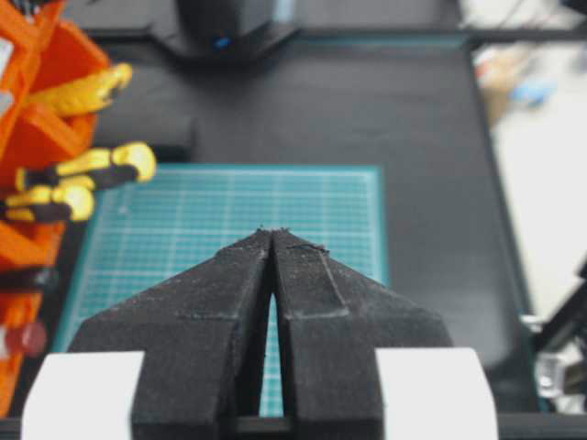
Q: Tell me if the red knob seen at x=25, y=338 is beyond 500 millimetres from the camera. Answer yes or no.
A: No
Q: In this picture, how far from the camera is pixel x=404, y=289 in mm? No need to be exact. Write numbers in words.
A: Five hundred thirty-one millimetres
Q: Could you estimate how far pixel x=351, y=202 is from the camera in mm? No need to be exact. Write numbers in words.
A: Five hundred ninety-one millimetres
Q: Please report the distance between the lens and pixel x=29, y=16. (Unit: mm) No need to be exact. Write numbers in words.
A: Three hundred sixty-six millimetres
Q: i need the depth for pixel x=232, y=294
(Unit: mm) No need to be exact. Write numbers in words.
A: Ninety millimetres
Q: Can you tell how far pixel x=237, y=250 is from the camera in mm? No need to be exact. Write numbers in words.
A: One hundred twenty-eight millimetres
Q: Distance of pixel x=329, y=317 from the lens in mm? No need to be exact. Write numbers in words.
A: Seventy-six millimetres
